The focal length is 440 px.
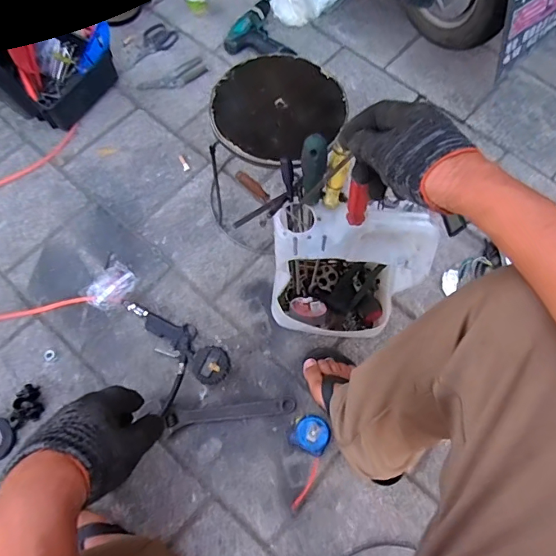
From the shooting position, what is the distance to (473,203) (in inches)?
14.74

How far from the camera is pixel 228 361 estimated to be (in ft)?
2.791

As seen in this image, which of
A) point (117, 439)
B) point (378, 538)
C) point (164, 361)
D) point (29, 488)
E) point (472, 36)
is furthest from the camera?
point (472, 36)

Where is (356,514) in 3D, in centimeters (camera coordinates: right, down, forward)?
(13.9, 41.5, 77.7)

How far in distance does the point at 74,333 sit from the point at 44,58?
0.677 metres

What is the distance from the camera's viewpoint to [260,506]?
2.557ft

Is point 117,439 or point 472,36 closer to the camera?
point 117,439

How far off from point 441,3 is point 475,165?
2.927ft

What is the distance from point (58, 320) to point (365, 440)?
0.636m

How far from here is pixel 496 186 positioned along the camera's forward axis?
361 mm

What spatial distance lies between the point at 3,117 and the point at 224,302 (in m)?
0.724

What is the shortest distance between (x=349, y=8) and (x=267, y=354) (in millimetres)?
954

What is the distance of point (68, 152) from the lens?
3.399ft

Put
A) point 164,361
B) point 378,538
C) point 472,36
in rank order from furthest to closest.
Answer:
point 472,36
point 164,361
point 378,538

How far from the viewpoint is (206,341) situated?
35.06 inches

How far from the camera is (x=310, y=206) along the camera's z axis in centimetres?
63.2

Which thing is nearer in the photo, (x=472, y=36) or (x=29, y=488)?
(x=29, y=488)

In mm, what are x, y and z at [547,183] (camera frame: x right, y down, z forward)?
(629, -221, 1033)

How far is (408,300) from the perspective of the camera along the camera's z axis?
930 mm

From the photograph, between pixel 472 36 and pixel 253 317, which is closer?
pixel 253 317

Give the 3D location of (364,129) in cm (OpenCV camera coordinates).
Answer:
(8.7, -14.9, 44.4)

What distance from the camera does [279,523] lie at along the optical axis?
76.9 cm

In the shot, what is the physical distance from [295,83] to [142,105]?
496 mm
